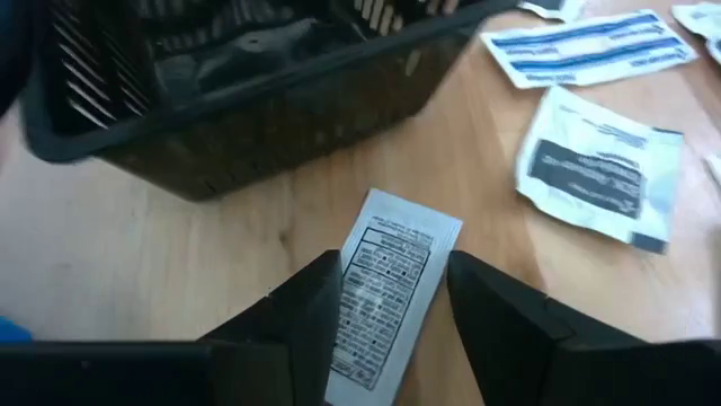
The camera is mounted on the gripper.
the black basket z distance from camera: 7.2 centimetres.
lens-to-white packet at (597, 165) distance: 12.8 centimetres.
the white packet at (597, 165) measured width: 5.3 centimetres.
